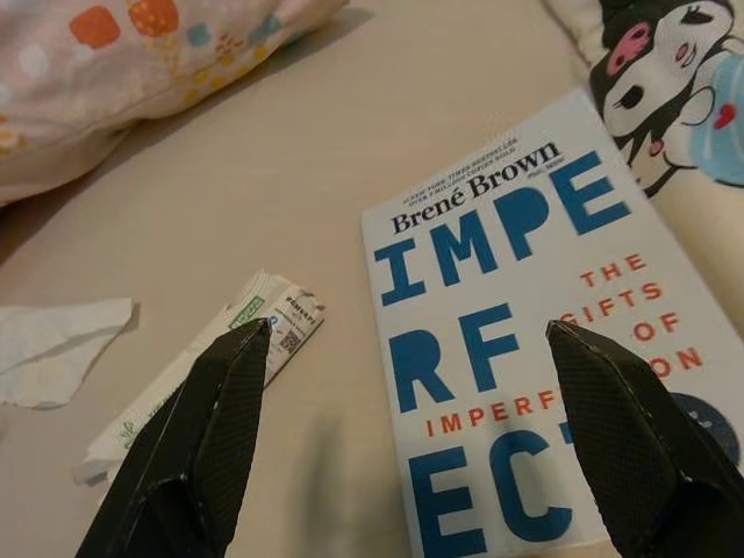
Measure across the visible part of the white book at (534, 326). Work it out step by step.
Actual span ≈ 14.2 cm
Edges: (381, 350), (713, 298)
Apparent span = √((713 - 381)² + (350 - 298)²) = 336 px
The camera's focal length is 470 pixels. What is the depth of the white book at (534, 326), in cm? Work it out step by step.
Distance = focal length × actual span / apparent span = 470 × 14.2 / 336 = 19.9 cm
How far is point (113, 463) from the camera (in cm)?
22.6
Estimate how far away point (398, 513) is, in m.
0.197
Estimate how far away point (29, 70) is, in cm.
31.2
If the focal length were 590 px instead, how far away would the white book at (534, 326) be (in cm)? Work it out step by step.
Distance = focal length × actual span / apparent span = 590 × 14.2 / 336 = 24.9 cm
